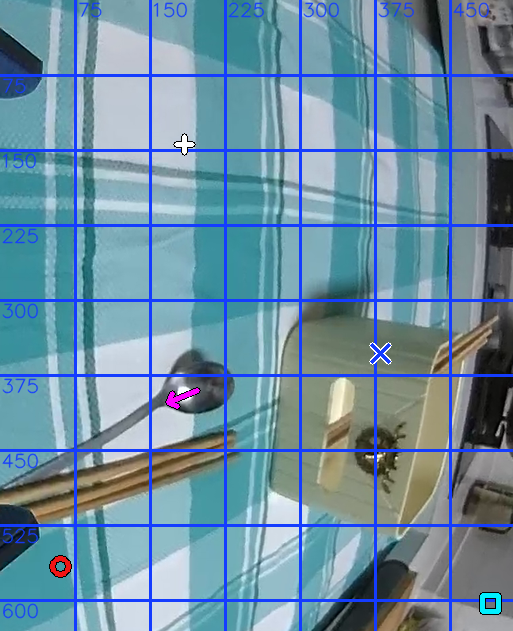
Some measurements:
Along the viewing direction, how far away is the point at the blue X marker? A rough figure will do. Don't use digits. thirty-six centimetres
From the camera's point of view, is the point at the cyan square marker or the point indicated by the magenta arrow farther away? the point at the cyan square marker
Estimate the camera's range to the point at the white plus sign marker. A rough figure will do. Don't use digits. twenty-eight centimetres
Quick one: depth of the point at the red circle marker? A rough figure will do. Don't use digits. twenty-four centimetres
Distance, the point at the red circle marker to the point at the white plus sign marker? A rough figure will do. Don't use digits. twenty-six centimetres
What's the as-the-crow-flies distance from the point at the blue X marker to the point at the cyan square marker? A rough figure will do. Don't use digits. ninety-five centimetres
